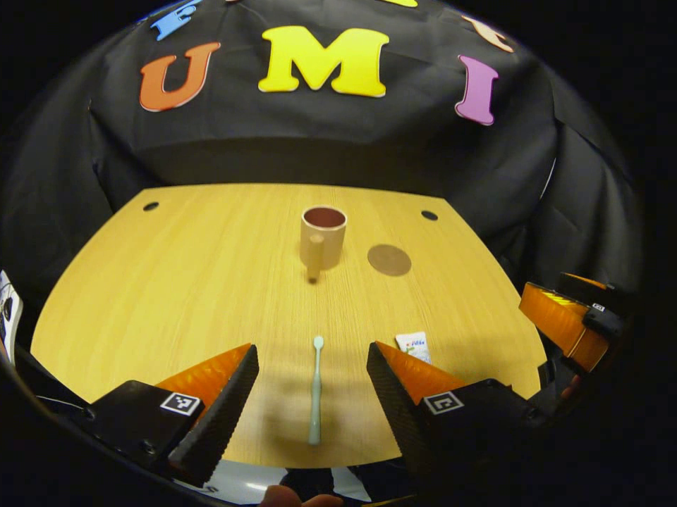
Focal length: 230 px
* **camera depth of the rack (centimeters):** Not visible
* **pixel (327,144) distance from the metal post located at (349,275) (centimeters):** Metal post not visible
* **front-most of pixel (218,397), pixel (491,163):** pixel (218,397)
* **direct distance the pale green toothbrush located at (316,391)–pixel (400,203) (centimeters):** 64.2
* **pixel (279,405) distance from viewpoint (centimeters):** 20.2
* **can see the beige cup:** YES
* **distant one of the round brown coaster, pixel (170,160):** pixel (170,160)
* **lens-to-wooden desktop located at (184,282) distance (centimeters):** 32.6
